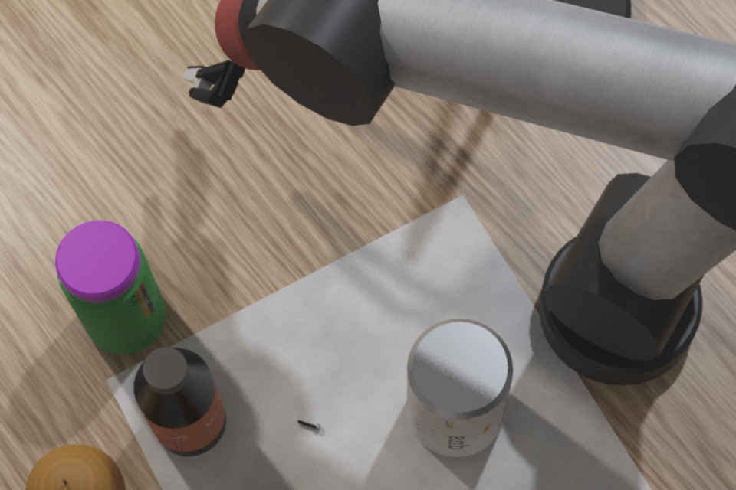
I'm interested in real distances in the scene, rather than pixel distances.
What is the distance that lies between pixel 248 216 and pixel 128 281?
6.95 inches

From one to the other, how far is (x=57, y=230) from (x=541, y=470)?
0.429 meters

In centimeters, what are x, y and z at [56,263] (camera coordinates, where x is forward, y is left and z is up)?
(109.0, 22.1, -1.3)

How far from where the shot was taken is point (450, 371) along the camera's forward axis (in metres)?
1.068

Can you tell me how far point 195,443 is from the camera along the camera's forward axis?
1.133m

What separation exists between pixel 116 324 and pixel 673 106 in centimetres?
47.8

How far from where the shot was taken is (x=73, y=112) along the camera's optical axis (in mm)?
1278

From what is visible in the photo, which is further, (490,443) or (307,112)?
(307,112)

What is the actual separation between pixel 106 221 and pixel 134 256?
0.116 ft

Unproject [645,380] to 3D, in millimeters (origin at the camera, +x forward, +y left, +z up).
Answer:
(1170, -211, -103)

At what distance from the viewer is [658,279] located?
1.019m

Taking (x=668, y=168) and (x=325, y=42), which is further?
(x=668, y=168)

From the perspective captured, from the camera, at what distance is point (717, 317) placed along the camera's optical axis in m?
1.196

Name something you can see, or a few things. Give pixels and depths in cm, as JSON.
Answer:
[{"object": "jar", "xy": [110, 286], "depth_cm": 108.1}, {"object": "bottle", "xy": [180, 401], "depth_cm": 106.8}]

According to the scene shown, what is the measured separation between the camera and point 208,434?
44.63 inches

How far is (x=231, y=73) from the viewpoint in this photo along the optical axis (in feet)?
3.533

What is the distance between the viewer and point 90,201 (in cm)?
124.7
